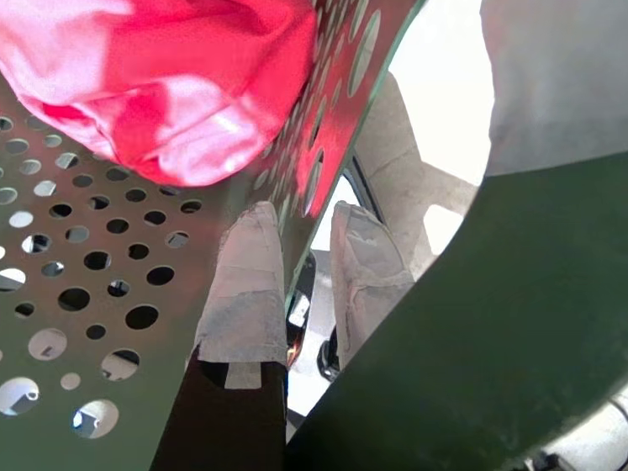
Looking through the camera, the surface at (427, 182) is about 0.76 meters away.
The distance between the lens and the surface at (408, 150) is 0.74 meters.
The depth of the surface at (411, 189) is 0.77 meters.
The surface at (445, 175) sits 0.75 meters from the camera.
In camera coordinates, the surface at (442, 208) has a depth of 0.78 meters.
The distance from the surface at (467, 124) to the surface at (442, 208) is 0.12 meters.
The surface at (467, 124) appears at a camera distance of 0.71 meters.
